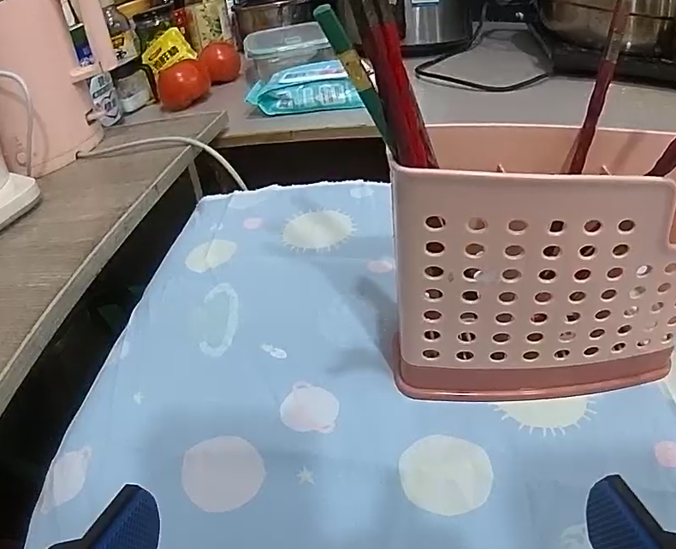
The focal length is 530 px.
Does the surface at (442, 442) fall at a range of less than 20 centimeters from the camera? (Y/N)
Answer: N
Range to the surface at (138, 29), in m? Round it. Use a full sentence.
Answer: Along the camera's viewing axis, the surface at (138, 29) is 0.87 meters out.
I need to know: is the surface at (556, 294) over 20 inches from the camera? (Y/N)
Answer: N
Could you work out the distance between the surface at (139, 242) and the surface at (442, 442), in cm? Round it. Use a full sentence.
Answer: From the surface at (139, 242) to the surface at (442, 442) it is 37 centimeters.
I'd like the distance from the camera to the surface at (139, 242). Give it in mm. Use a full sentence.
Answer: From the lens, the surface at (139, 242) is about 511 millimeters away.
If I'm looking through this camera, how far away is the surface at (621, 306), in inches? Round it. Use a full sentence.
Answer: In camera coordinates, the surface at (621, 306) has a depth of 10 inches.
